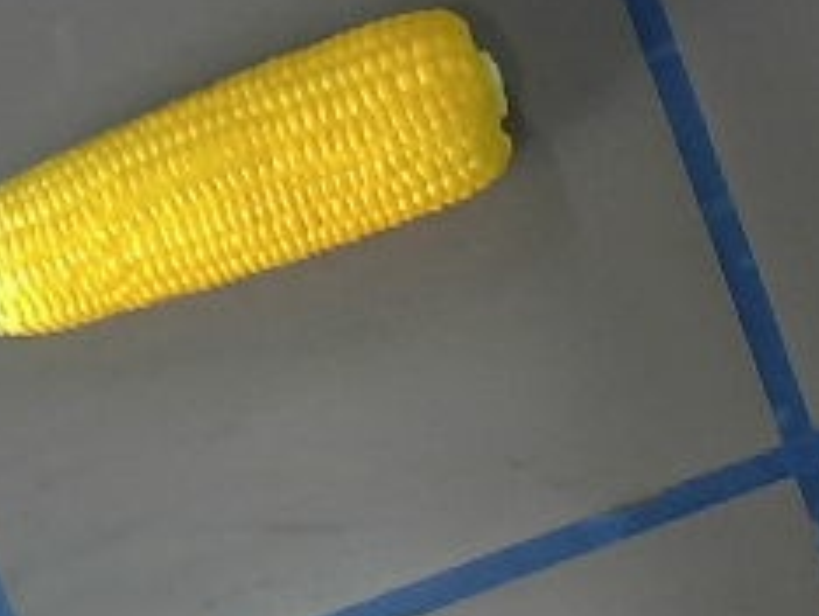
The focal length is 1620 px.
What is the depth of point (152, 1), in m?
0.461
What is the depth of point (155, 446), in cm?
47.3
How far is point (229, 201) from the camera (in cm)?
42.2
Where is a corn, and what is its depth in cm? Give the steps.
Position in the image: (355, 134)
Edge pixels: (157, 112), (221, 286)
Span in the image = √((221 - 157)² + (286 - 112)²) = 185 px
Physical span ≈ 4.8 cm
Depth = focal length × physical span / span in the image = 1620 × 4.8 / 185 = 42.0 cm
